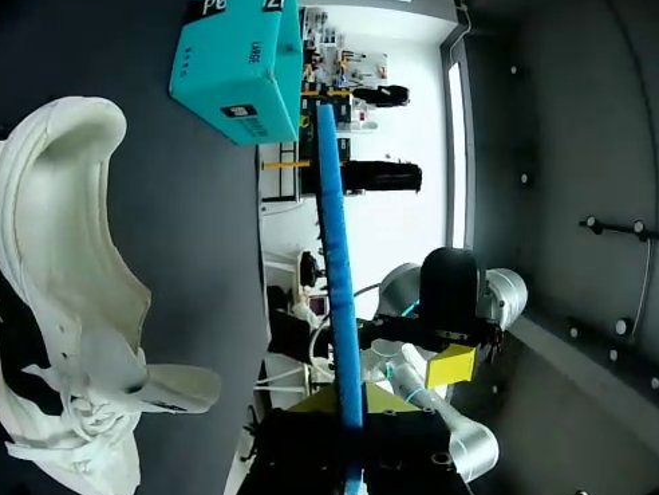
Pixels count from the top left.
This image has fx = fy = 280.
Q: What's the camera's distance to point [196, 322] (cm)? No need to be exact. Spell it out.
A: forty-four centimetres
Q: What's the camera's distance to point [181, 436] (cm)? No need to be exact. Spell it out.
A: thirty centimetres
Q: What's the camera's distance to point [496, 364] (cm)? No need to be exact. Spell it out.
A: three hundred seven centimetres
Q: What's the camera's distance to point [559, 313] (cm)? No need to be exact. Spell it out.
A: two hundred eight centimetres
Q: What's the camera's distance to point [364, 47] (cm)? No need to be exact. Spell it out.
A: two hundred ninety-eight centimetres
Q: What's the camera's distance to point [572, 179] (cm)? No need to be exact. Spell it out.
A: one hundred ninety centimetres
